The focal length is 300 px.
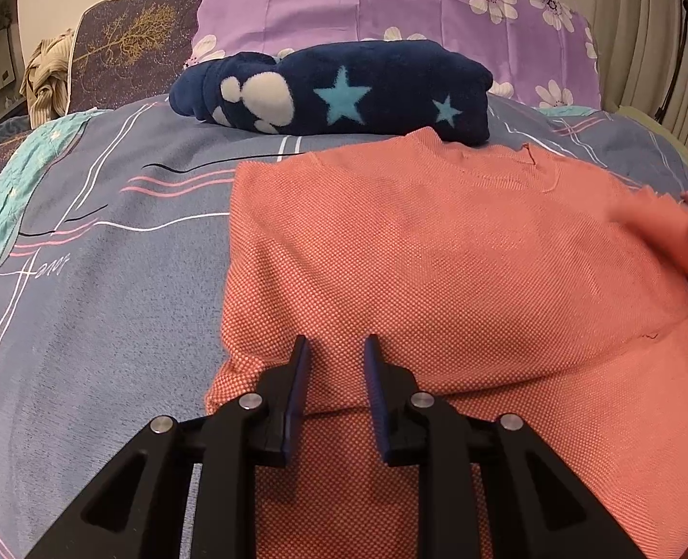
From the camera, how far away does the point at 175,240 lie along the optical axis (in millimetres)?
159

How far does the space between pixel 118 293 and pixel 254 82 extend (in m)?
0.233

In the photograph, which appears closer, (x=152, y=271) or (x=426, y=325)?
(x=426, y=325)

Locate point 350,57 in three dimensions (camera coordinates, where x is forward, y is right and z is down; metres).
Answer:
(0.213, 0.007, -0.200)

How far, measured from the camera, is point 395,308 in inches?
4.79

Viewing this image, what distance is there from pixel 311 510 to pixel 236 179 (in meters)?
0.181

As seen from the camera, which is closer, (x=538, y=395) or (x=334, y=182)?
(x=538, y=395)

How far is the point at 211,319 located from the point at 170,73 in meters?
0.858

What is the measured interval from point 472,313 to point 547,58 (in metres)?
1.135

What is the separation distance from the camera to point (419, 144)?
208 mm

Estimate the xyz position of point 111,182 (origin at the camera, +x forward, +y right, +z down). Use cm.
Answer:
(26.4, -28.4, -11.6)

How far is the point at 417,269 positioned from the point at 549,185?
0.547 ft

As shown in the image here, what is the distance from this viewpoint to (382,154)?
20.2 centimetres

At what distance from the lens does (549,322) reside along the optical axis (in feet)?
0.370

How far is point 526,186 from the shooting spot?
0.186 metres

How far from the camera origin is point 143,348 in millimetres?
115

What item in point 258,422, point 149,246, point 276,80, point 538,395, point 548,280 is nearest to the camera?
point 258,422

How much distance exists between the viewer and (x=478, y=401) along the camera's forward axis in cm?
9.7

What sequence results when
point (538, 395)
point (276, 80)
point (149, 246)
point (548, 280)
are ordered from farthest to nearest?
point (276, 80) > point (149, 246) > point (548, 280) > point (538, 395)

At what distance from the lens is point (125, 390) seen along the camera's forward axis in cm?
10.1

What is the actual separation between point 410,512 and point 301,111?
0.303m

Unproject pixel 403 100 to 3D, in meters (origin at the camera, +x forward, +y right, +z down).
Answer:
(0.218, 0.052, -0.153)

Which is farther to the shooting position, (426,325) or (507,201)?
(507,201)
